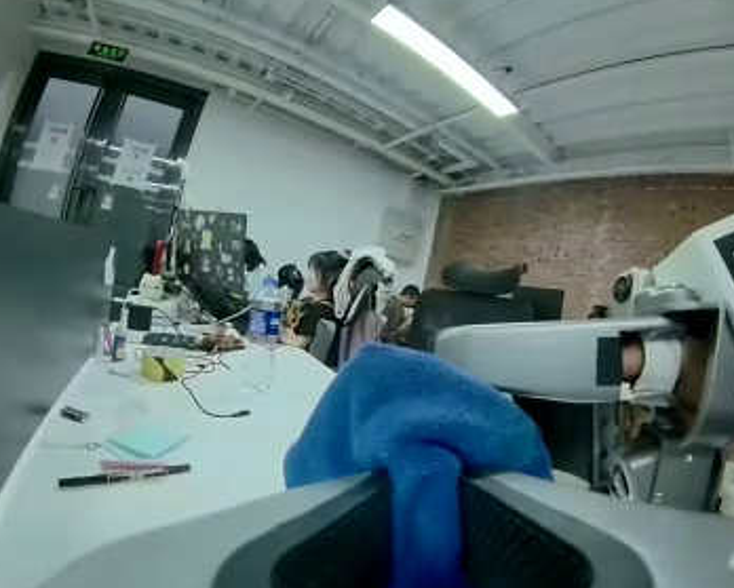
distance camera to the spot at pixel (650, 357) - 94mm
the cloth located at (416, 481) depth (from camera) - 85mm
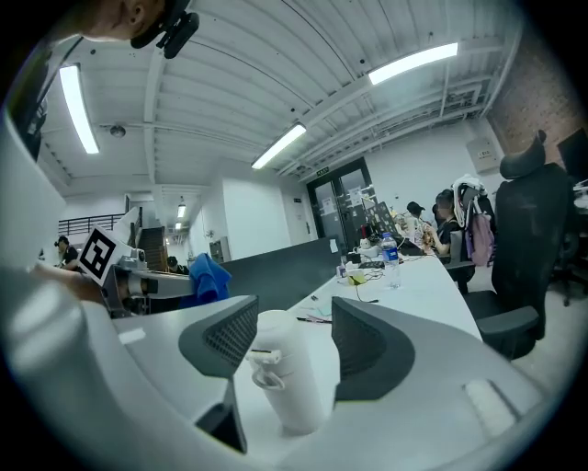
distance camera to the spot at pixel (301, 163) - 3052mm
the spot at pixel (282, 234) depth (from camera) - 3180mm
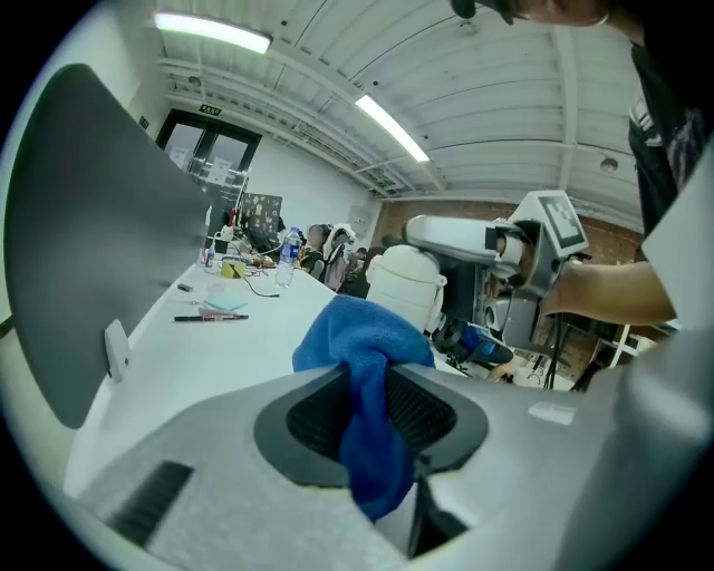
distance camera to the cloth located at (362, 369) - 87mm
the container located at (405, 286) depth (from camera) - 139mm
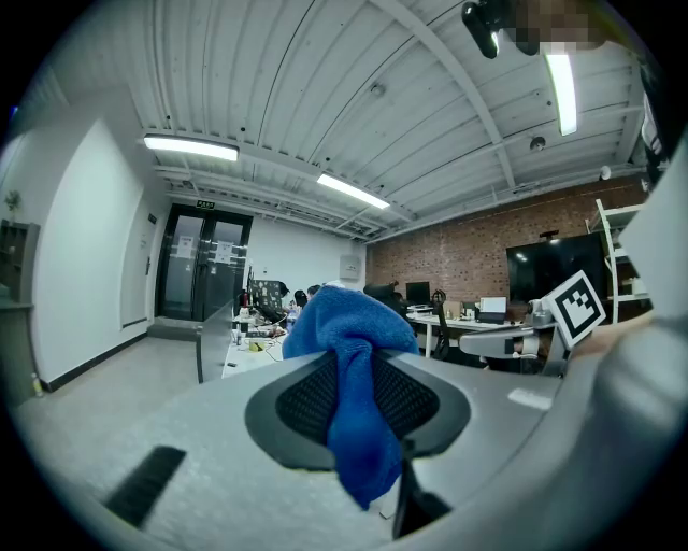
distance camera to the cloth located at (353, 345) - 92mm
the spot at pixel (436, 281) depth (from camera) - 2900mm
